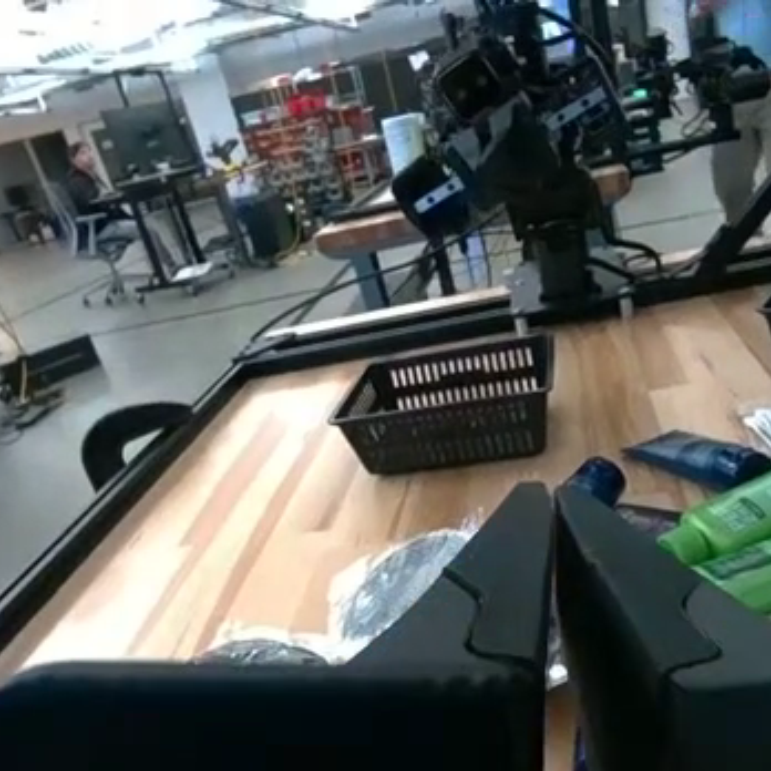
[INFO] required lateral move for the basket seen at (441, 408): left
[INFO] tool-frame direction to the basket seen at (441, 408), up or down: down
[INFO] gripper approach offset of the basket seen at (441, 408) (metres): 0.35
